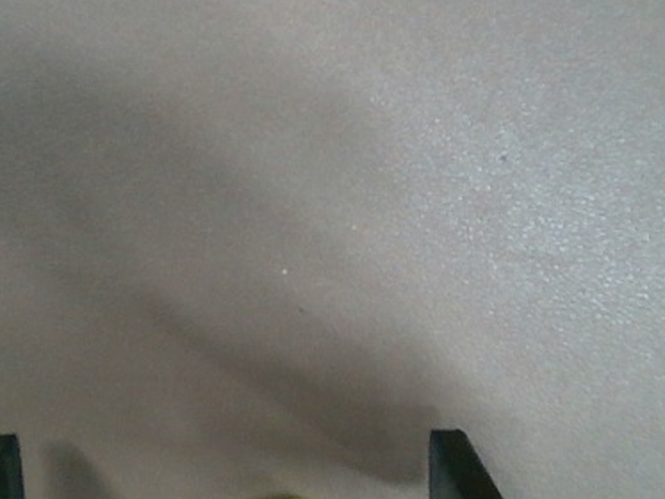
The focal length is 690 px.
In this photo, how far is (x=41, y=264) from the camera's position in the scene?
0.151 metres

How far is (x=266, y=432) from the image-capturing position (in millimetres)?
159

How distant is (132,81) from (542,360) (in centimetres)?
11.0

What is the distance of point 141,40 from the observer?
0.474ft

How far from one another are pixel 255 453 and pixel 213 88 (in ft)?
0.272

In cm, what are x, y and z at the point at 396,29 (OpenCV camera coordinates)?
(1.4, -4.7, 14.7)

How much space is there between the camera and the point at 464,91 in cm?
15.0

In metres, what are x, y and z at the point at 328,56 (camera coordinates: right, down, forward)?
(-0.001, -0.042, 0.147)

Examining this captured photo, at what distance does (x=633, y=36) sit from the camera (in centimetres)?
14.9

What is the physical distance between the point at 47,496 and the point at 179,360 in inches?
1.78

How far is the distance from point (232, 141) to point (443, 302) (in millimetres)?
58

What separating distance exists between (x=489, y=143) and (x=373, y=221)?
30 millimetres

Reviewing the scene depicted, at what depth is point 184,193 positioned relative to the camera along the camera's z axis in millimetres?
150

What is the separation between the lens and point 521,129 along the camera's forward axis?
151mm

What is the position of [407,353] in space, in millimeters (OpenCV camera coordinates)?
(16, 23, 158)

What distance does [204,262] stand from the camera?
0.501 ft

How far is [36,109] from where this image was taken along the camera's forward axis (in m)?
0.146

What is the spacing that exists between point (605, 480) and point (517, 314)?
43 mm
